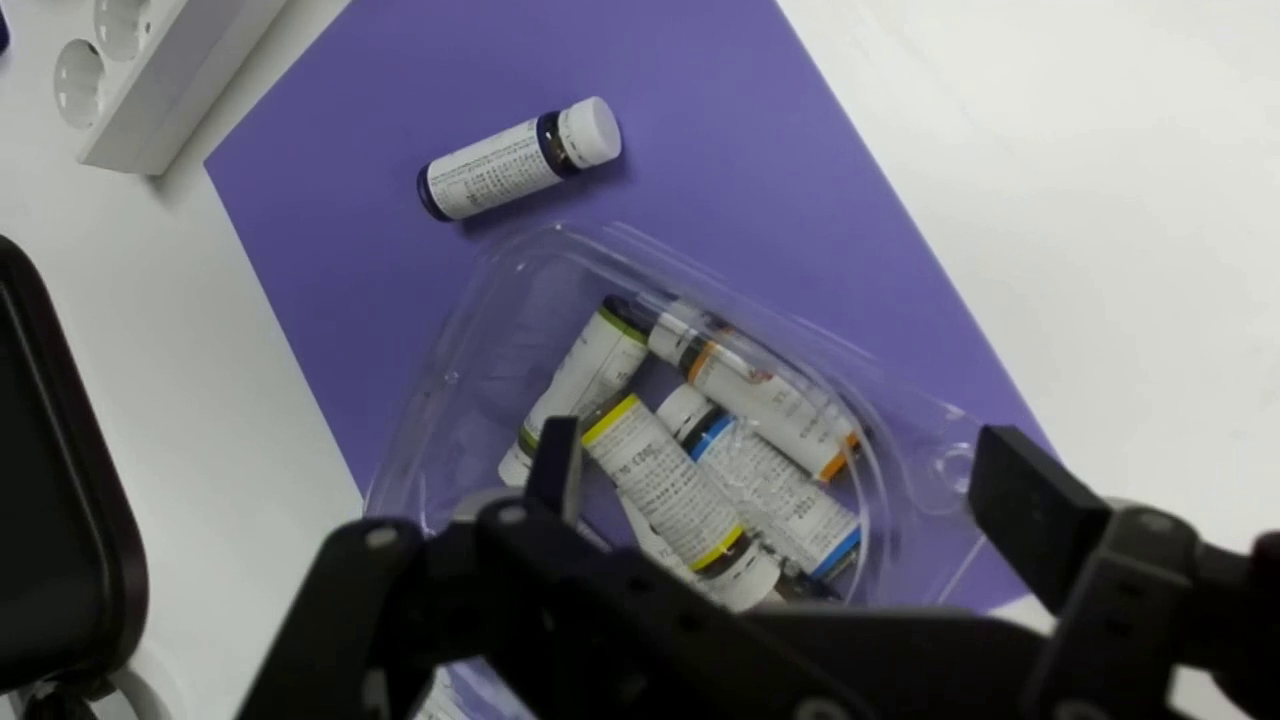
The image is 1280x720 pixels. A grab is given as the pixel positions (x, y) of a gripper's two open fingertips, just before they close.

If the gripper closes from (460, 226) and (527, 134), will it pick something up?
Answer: No

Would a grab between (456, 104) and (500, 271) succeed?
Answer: Yes

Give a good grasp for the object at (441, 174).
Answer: [[513, 112], [541, 223]]

